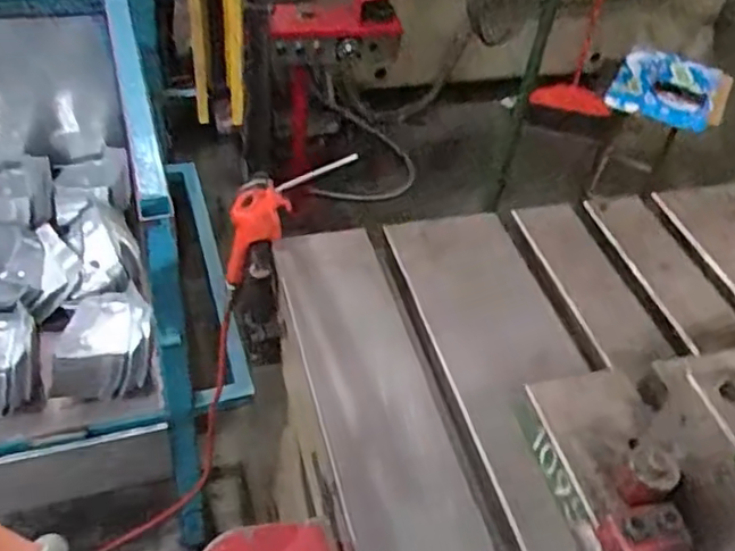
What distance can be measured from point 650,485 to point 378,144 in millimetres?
1835

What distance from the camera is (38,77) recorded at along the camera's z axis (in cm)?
109.9

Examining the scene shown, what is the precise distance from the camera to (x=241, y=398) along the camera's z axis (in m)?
1.07

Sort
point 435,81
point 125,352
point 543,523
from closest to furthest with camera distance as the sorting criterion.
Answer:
point 543,523
point 125,352
point 435,81

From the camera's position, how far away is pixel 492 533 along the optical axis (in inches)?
23.47

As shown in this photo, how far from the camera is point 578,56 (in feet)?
7.79

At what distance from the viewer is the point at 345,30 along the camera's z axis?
1.64 metres

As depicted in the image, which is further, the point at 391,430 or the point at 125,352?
the point at 125,352

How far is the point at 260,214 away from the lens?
77.2 cm

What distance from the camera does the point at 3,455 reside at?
3.041 feet

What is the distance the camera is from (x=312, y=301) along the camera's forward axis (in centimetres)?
74.7

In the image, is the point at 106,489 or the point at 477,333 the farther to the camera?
the point at 106,489

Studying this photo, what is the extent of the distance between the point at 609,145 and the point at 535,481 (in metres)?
1.86

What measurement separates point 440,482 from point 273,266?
0.29 metres

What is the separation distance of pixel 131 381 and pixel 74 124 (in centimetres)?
50.2

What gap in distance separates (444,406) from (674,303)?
0.35 meters

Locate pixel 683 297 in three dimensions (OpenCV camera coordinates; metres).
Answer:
(0.372, 0.025, 0.850)

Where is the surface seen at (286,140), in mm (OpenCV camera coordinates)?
(-229, -384, 1991)

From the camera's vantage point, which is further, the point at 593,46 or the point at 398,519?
the point at 593,46

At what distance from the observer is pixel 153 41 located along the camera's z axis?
1.45 meters

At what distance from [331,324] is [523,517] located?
0.26 meters

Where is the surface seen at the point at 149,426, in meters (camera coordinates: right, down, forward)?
(-0.313, 0.217, 1.001)

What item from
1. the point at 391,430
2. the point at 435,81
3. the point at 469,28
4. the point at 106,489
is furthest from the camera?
the point at 435,81
